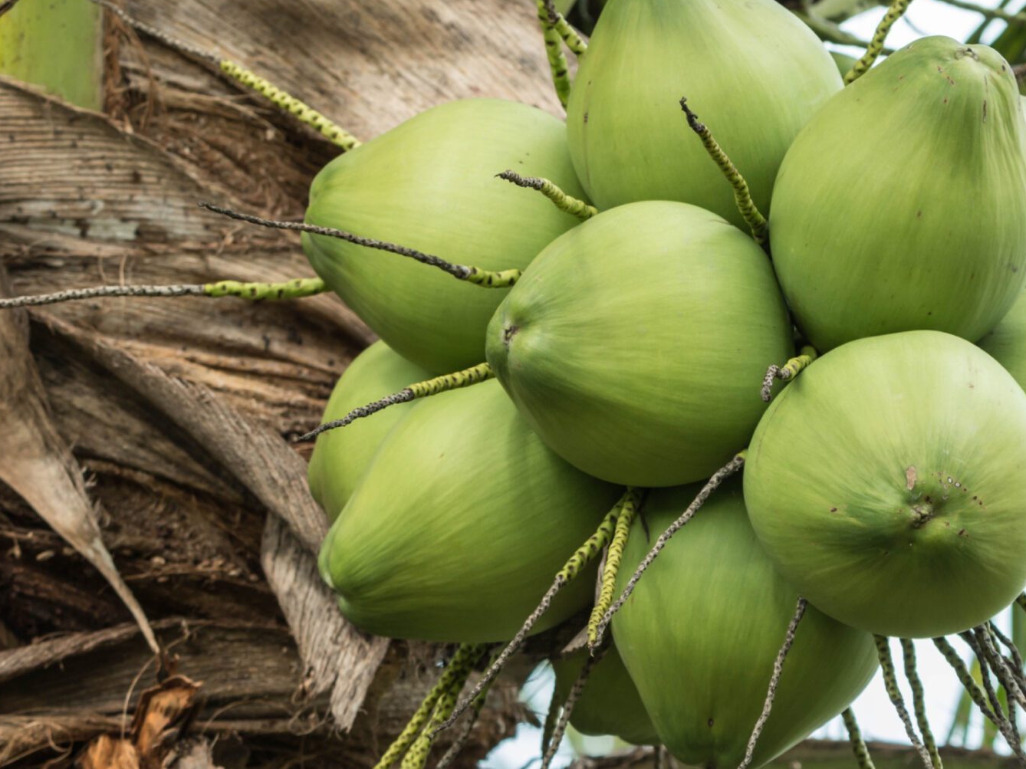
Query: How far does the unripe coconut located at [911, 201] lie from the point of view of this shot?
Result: 4.0 feet
